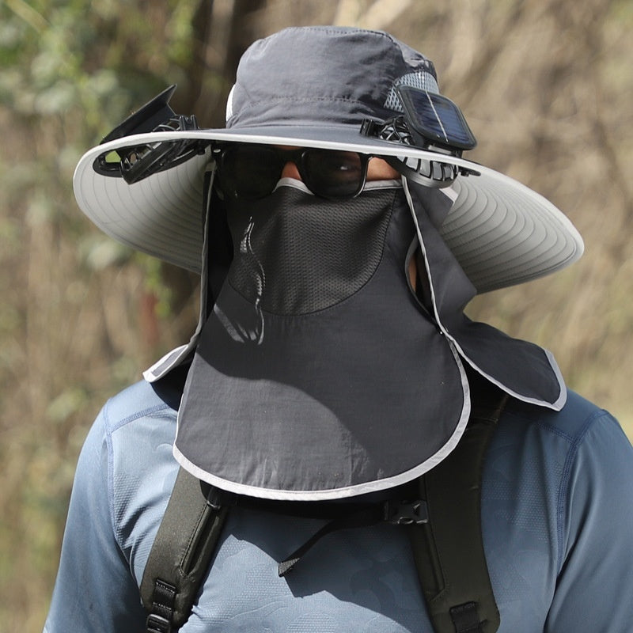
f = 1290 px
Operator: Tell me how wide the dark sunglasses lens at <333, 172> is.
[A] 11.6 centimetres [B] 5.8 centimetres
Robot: B
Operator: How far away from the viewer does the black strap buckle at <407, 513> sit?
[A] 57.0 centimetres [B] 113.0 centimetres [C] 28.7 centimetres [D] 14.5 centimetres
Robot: B
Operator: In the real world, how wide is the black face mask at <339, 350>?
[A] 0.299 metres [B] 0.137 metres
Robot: A
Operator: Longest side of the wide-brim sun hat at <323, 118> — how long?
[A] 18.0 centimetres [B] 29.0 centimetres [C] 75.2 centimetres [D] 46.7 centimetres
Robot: D
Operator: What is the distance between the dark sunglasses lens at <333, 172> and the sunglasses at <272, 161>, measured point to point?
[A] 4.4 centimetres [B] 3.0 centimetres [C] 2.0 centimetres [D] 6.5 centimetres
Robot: D
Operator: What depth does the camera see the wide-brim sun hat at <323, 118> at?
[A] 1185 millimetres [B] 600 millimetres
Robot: A
